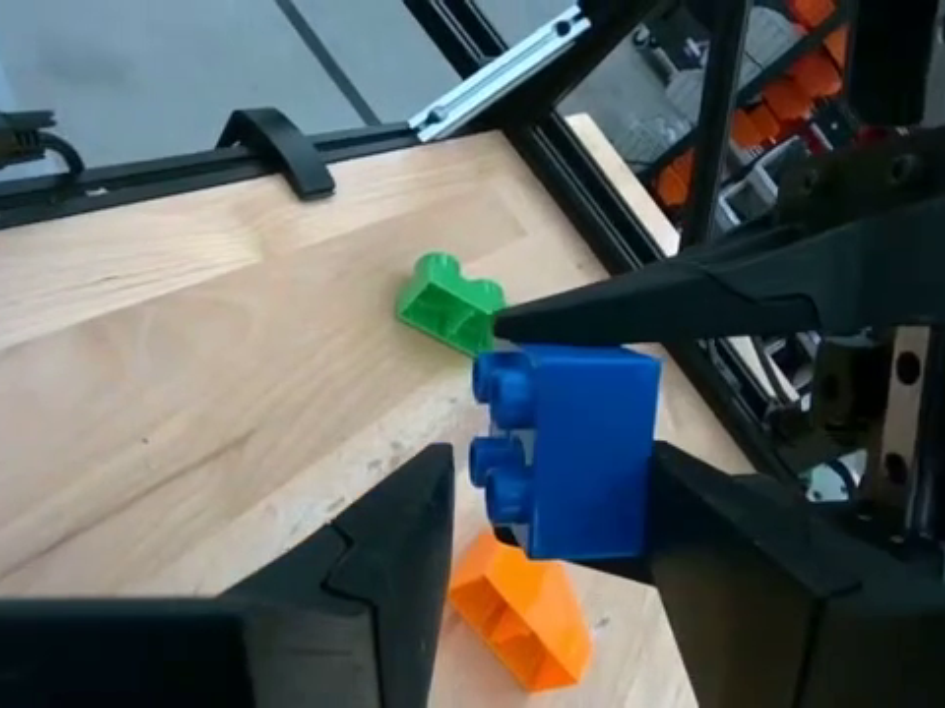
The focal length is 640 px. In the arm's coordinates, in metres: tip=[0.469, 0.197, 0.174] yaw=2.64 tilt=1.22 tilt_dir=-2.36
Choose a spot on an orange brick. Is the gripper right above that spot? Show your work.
Orange brick: pixel (518, 610)
Going straight down, the gripper lands at: (543, 466)
Offset right in the picture ~ 0.109 m, ignoring height (the point only appears left of the landing spot because of the viewpoint)
Offset up in the picture ~ 0.045 m, ignoring height (the point only appears below the landing spot because of the viewpoint)
Picture right, in the arm's axes = (cos(yaw), sin(yaw)) = (cos(2.64), sin(2.64)) = (-0.877, 0.481)
Picture up, in the arm's axes = (-sin(yaw), cos(yaw)) = (-0.481, -0.877)
Move = offset right * picture right + offset up * picture up = 0.109 * (-0.877, 0.481) + 0.045 * (-0.481, -0.877) = (-0.117, 0.013) m
Target = tip + move = (0.469, 0.197) + (-0.117, 0.013) = (0.352, 0.210) m
Length of the move = sqrt((-0.117)**2 + 0.013**2) = 0.118 m
Lined up (within 0.02 m)? 0.118 >= 0.02, so no
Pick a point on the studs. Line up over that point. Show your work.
Studs: pixel (499, 463)
Going straight down, the gripper lands at: (543, 466)
Offset right in the picture ~ -0.008 m
Offset up in the picture ~ -0.001 m
Picture right, in the arm's axes = (cos(yaw), sin(yaw)) = (cos(2.64), sin(2.64)) = (-0.877, 0.481)
Picture up, in the arm's axes = (-sin(yaw), cos(yaw)) = (-0.481, -0.877)
Move = offset right * picture right + offset up * picture up = -0.008 * (-0.877, 0.481) + (-0.001) * (-0.481, -0.877) = (0.007, -0.003) m
Target = tip + move = (0.469, 0.197) + (0.007, -0.003) = (0.476, 0.194) m
Length of the move = sqrt(0.007**2 + (-0.003)**2) = 0.008 m
Lined up to begin with (within 0.02 m)? 0.008 < 0.02, so yes
